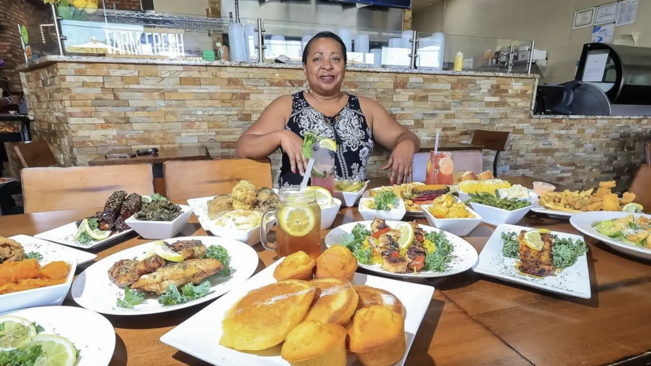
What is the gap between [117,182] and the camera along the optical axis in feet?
5.58

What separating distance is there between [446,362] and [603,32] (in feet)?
22.4

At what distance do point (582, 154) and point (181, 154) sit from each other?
16.4ft

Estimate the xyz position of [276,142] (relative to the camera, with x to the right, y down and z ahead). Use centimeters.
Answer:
(-28, -23, 187)

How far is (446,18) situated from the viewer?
8930 mm

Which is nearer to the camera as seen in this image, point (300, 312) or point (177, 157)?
point (300, 312)

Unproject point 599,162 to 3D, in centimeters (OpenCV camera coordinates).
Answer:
(383, -29, 457)

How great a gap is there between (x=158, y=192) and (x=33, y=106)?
92.7 inches

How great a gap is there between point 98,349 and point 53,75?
313 centimetres

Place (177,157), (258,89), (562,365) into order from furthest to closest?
(258,89) → (177,157) → (562,365)

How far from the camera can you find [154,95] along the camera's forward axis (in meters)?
2.94

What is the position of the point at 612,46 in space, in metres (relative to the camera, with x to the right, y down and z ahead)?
(3.75, -1.78, 4.27)

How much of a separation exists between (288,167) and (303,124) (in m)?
0.32

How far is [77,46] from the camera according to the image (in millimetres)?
2764

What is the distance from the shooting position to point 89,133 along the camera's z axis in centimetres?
289

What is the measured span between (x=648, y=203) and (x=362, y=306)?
1954 millimetres

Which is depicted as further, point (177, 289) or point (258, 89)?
point (258, 89)

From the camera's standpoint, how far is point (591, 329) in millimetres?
691

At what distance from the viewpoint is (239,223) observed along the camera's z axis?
1.09m

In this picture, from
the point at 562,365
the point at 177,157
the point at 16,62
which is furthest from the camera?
the point at 16,62

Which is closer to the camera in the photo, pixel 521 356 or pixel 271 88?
pixel 521 356

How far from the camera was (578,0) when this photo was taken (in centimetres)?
554

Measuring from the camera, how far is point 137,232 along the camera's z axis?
44.5 inches
